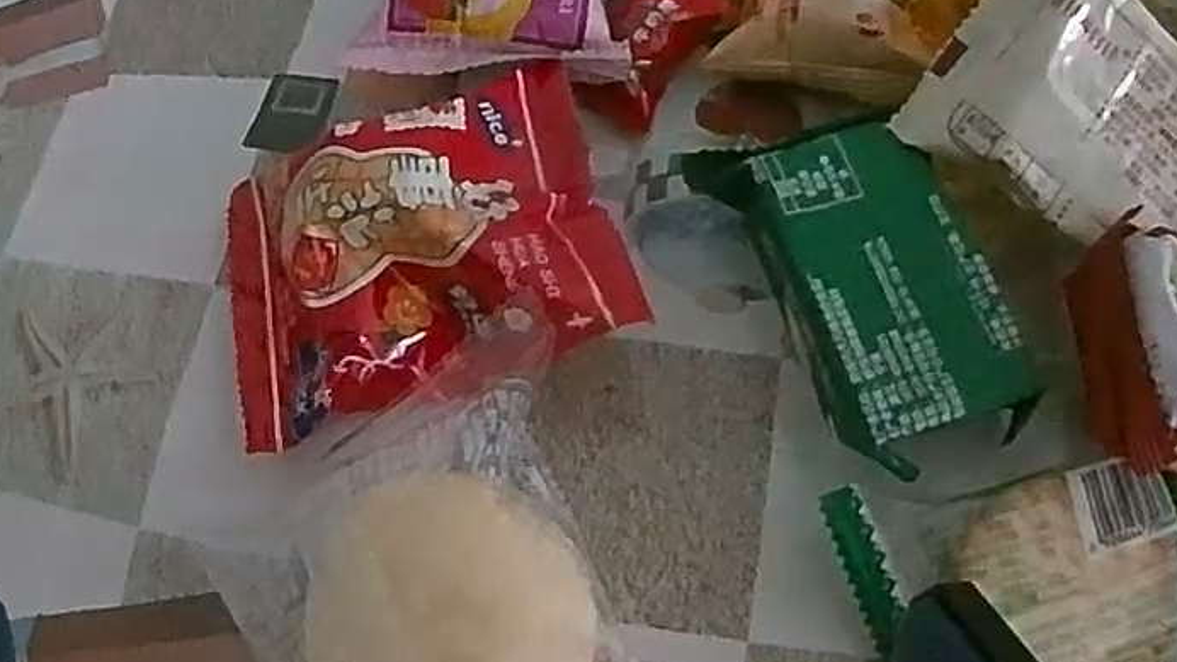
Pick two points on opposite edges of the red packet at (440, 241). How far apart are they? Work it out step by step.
Actual span ≈ 8.5 cm
Edges: (232, 315), (591, 188)
Span in the image = √((591 − 232)² + (315 − 188)²) = 381 px
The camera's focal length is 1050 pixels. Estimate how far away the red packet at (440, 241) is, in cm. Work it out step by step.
Distance from the camera = focal length × actual span ÷ span in the image = 1050 × 8.5 ÷ 381 = 23.4 cm
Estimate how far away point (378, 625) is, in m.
0.172
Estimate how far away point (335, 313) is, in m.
0.215
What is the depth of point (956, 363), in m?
0.184
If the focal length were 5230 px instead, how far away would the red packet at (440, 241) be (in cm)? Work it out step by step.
Distance from the camera = focal length × actual span ÷ span in the image = 5230 × 8.5 ÷ 381 = 116.7 cm
